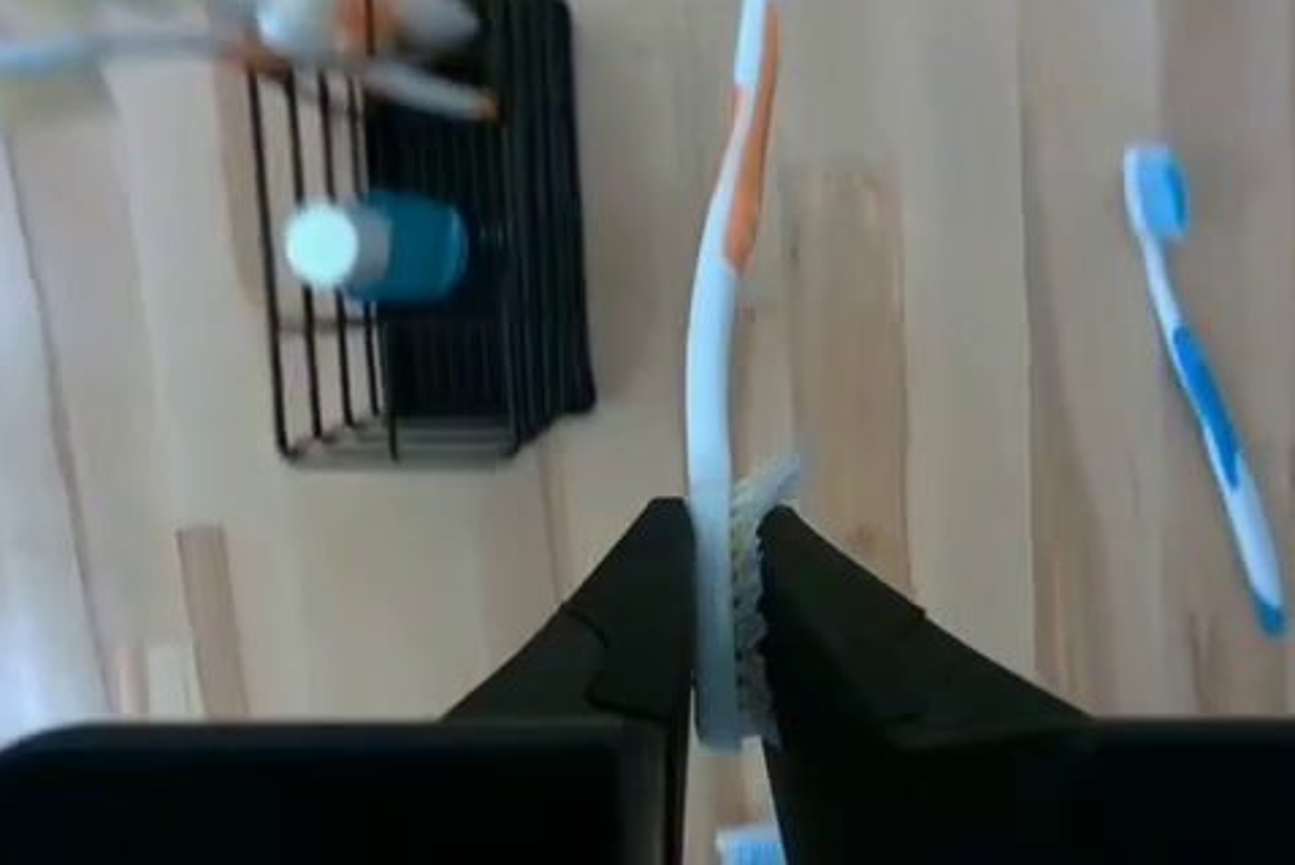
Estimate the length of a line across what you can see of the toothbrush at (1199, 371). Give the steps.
Real span ~ 18.4 cm
Opposite edges: (1143, 144), (1263, 631)
Span in pixels = sqrt((1263 - 1143)**2 + (631 - 144)**2) = 502 px
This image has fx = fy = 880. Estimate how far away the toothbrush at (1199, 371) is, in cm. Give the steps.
Distance from the camera = focal length * real span / span in pixels = 880 * 18.4 / 502 = 32.3 cm
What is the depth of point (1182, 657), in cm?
32.6
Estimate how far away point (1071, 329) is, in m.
0.319
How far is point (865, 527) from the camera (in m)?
0.336
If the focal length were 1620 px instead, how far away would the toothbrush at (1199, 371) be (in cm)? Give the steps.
Distance from the camera = focal length * real span / span in pixels = 1620 * 18.4 / 502 = 59.4 cm
